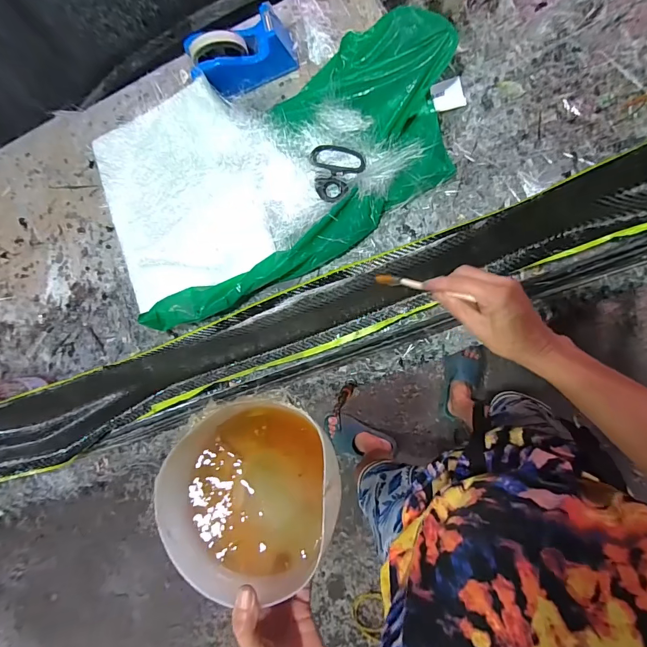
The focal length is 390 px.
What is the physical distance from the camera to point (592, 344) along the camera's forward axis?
1.235 m

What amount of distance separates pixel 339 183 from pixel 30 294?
2.142 ft

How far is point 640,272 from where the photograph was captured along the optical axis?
0.520m

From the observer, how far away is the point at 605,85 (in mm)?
534

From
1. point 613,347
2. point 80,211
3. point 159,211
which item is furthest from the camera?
point 613,347

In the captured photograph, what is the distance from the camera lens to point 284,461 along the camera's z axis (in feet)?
1.417

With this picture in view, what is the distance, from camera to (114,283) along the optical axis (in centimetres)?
74.5

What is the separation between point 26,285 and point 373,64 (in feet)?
2.497

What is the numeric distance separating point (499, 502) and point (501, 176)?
17.36 inches

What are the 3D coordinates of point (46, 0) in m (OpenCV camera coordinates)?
(-0.773, -0.901, 1.101)

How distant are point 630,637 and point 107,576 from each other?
2.156 meters

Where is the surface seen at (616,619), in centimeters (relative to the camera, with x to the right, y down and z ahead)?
(17.1, 17.3, 22.8)

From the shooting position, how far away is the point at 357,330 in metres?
0.588

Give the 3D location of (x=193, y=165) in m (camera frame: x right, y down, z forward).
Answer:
(-0.222, -0.270, 0.670)

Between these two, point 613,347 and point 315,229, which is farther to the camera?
point 613,347

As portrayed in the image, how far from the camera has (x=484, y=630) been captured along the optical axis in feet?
0.897

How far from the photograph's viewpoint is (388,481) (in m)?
0.760

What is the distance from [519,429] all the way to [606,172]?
368 mm

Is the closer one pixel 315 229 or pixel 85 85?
pixel 315 229

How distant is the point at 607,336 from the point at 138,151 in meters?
1.391

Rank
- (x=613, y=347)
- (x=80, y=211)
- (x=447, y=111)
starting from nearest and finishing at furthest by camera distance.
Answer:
1. (x=447, y=111)
2. (x=80, y=211)
3. (x=613, y=347)

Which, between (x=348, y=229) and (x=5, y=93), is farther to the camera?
(x=5, y=93)

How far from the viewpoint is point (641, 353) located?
1.217 meters
